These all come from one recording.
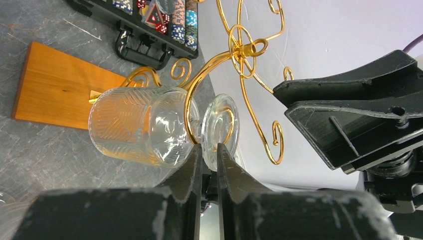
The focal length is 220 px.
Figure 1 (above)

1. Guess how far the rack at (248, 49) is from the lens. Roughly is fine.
22 cm
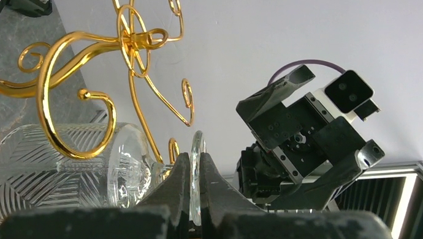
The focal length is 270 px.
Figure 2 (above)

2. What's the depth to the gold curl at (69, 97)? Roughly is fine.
62 cm
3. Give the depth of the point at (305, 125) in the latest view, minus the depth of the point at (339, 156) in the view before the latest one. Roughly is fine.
13 cm
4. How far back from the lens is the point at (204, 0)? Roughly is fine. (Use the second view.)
63 cm
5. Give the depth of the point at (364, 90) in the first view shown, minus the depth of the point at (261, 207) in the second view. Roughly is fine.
-23 cm
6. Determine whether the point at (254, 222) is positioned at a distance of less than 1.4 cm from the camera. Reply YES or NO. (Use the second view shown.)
NO
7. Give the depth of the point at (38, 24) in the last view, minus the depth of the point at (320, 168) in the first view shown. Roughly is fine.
-21 cm
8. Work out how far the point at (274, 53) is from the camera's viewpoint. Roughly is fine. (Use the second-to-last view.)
66 cm
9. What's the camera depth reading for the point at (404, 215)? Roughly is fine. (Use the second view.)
276 cm
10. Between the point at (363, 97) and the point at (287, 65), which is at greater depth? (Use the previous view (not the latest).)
the point at (287, 65)
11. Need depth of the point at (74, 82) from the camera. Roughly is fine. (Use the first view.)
36 cm
